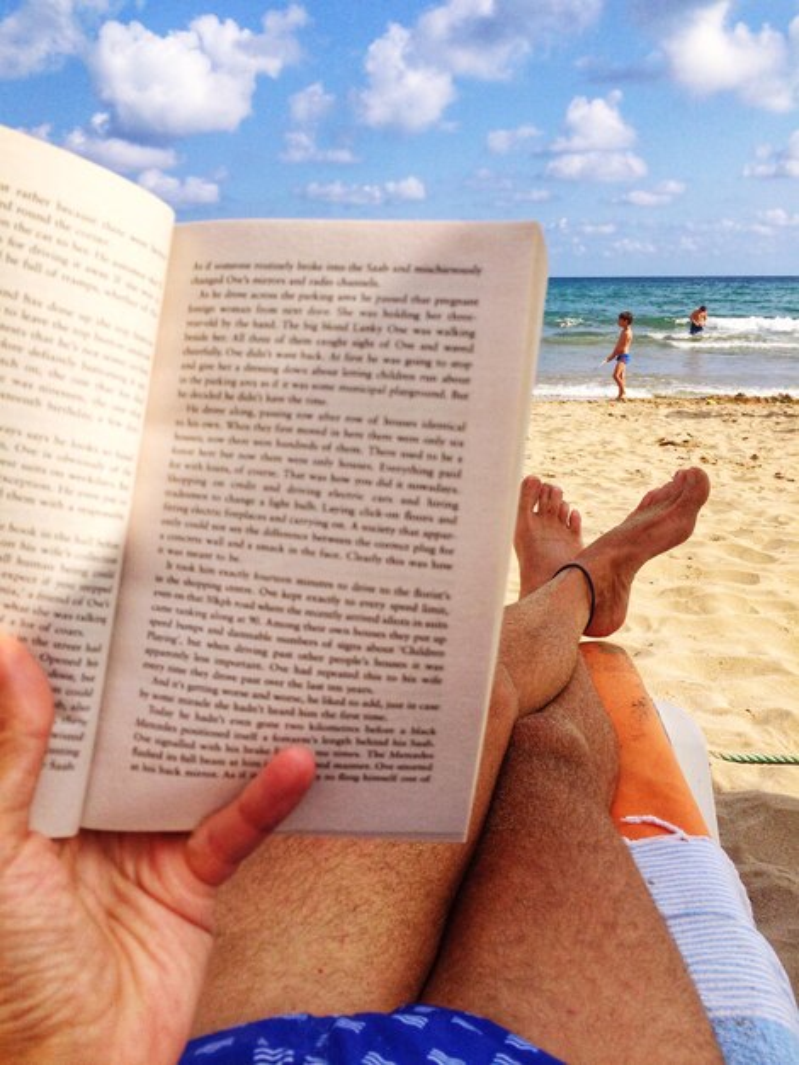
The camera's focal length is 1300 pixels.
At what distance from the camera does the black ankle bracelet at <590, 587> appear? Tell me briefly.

The black ankle bracelet at <590, 587> appears at a camera distance of 1.679 m.

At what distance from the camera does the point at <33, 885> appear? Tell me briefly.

The point at <33, 885> appears at a camera distance of 0.737 m.

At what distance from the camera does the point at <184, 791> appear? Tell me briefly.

The point at <184, 791> appears at a camera distance of 0.779 m.

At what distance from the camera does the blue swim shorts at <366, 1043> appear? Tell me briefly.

The blue swim shorts at <366, 1043> appears at a camera distance of 0.854 m.

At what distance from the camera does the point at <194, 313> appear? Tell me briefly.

The point at <194, 313> appears at a camera distance of 0.794 m.

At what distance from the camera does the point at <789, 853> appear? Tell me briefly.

The point at <789, 853> appears at a camera distance of 1.462 m.

